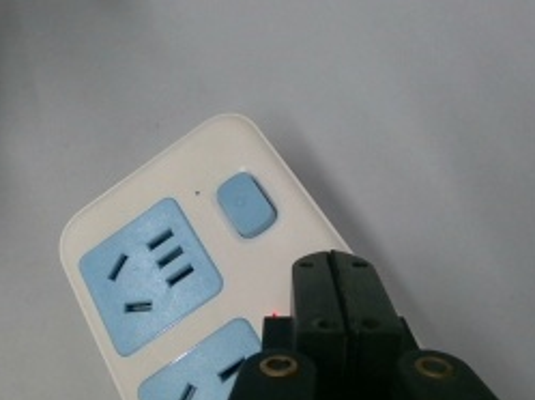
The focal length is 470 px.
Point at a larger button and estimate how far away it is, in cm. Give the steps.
Location: (243, 203)
Opposite edges: (228, 216), (264, 193)
Apparent size = √((264 − 228)² + (216 − 193)²) = 43 px
Real size ≈ 1.1 cm
Depth = focal length × real size ÷ apparent size = 470 × 1.1 ÷ 43 = 12.0 cm
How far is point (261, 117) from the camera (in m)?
0.170
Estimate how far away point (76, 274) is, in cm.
13.4
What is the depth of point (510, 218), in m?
0.138
